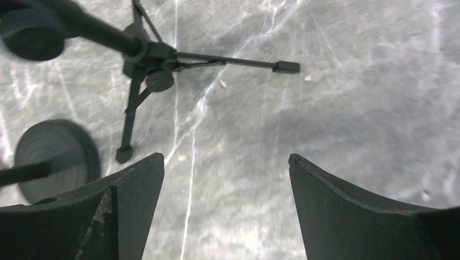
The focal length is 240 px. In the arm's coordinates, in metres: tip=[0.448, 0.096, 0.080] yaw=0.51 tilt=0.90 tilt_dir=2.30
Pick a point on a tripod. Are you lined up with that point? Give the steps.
Tripod: pixel (151, 57)
Spot straight below the gripper: (249, 148)
Offset right in the image ≈ -0.056 m
Offset up in the image ≈ 0.069 m
Image right, in the arm's axes = (cos(yaw), sin(yaw)) = (cos(0.51), sin(0.51)) = (0.873, 0.488)
Image up, in the arm's axes = (-sin(yaw), cos(yaw)) = (-0.488, 0.873)
Move = offset right × image right + offset up × image up = -0.056 × (0.873, 0.488) + 0.069 × (-0.488, 0.873) = (-0.083, 0.033) m
Goal = tip + move = (0.448, 0.096) + (-0.083, 0.033) = (0.365, 0.129) m
Length of the move = √((-0.083)² + 0.033²) = 0.089 m
Lined up (within 0.02 m)? 0.089 ≥ 0.02, so no
